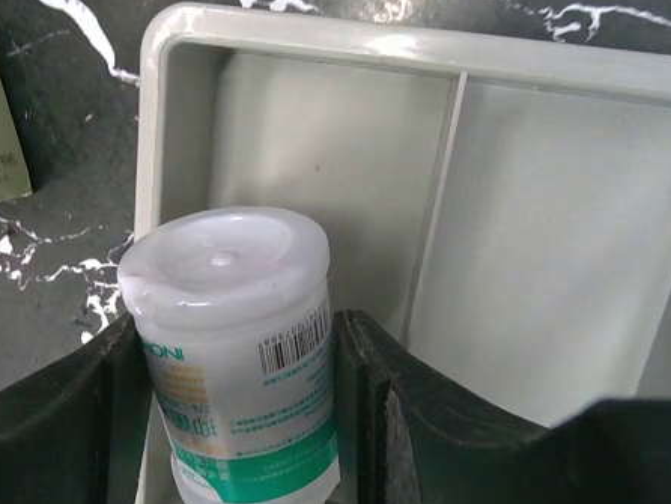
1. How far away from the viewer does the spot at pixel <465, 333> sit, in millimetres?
175 millimetres.
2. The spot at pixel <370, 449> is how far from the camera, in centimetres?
9.8 centimetres.
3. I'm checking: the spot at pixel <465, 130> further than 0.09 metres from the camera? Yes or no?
Yes.
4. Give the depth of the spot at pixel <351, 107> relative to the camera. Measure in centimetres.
16.0 centimetres.
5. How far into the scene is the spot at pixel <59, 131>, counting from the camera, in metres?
0.176 metres.
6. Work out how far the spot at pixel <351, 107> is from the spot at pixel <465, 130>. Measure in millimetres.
31 millimetres.
